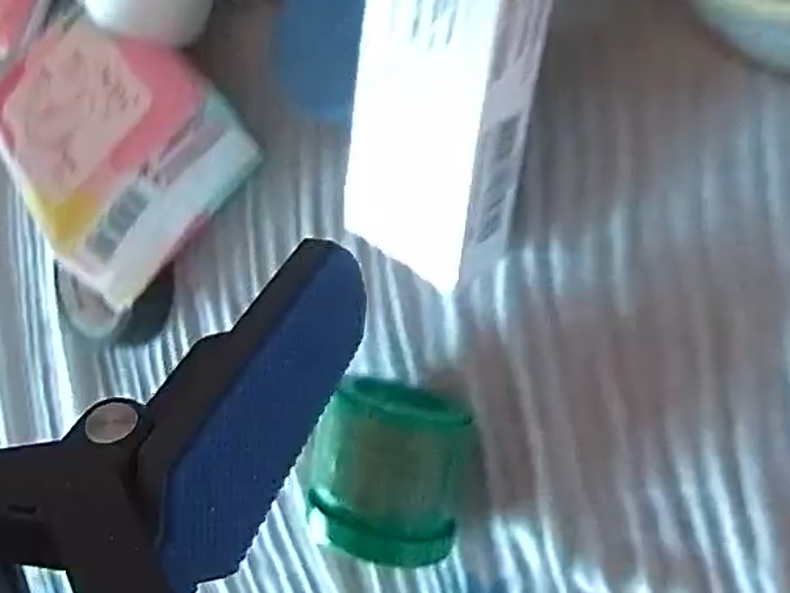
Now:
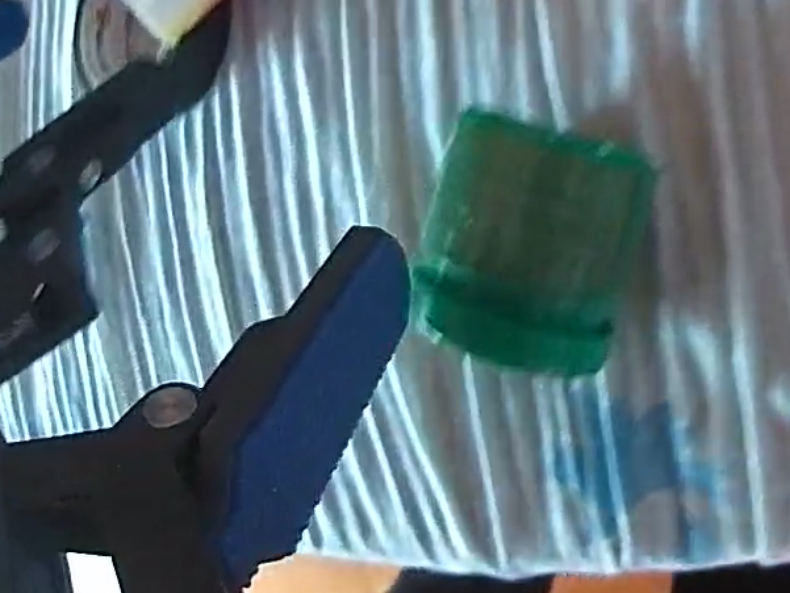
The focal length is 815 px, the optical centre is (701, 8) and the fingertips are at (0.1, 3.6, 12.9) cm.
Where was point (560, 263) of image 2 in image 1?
[408, 494]
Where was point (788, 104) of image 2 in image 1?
[573, 369]
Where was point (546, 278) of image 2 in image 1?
[398, 505]
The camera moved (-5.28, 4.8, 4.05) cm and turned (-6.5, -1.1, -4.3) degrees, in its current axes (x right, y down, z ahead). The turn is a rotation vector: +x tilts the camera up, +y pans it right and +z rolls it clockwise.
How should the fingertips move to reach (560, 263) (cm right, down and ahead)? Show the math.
Same point in image 1: (408, 494)
Lens distortion: too large to triangulate
Estimated depth ≈ 13.3 cm
Right of the camera ≈ -2.4 cm
Down from the camera ≈ 4.3 cm
From the fingertips = (right, down, depth) − fingertips = (-2.4, 4.3, 13.3) − (0.1, 3.6, 12.9) = (-2.5, 0.7, 0.4) cm
Between the fingers? maybe
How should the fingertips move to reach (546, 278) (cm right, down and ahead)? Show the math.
Same point in image 1: (398, 505)
Lens distortion: too large to triangulate
Estimated depth ≈ 13.2 cm
Right of the camera ≈ -2.7 cm
Down from the camera ≈ 4.6 cm
From the fingertips = (right, down, depth) − fingertips = (-2.7, 4.6, 13.2) − (0.1, 3.6, 12.9) = (-2.8, 1.0, 0.3) cm
Between the fingers? maybe
